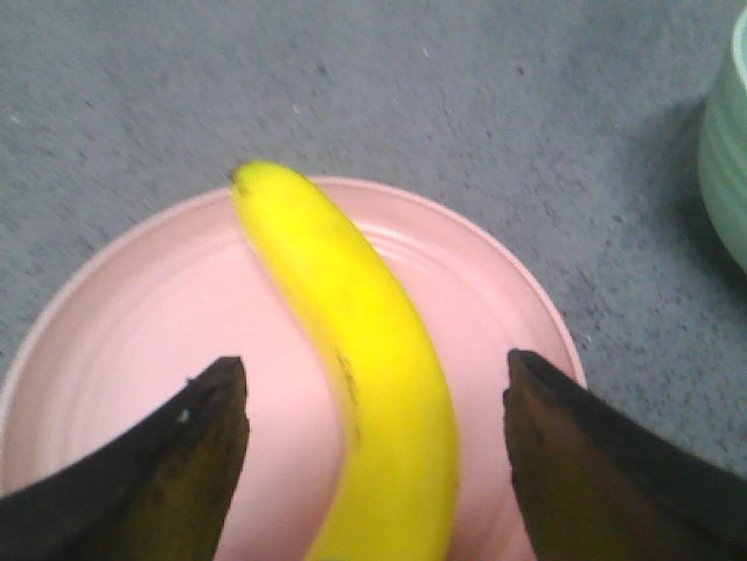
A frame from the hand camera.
- Sideways adjustment for the pink plate at column 177, row 297 (m)? No need to be exact.
- Should be 0.08 m left.
- How far sideways must you move the gripper to be aligned with the bowl at column 721, row 146 (m)? No need to be exact.
- About 0.14 m right.
- In a straight line, how far is the banana at column 390, row 513 from the fingertips (m)? No need to be exact.
- 0.05 m.
- With 0.07 m more along my pointing direction, would I still be short of the pink plate at column 177, row 297? True or false?
- true
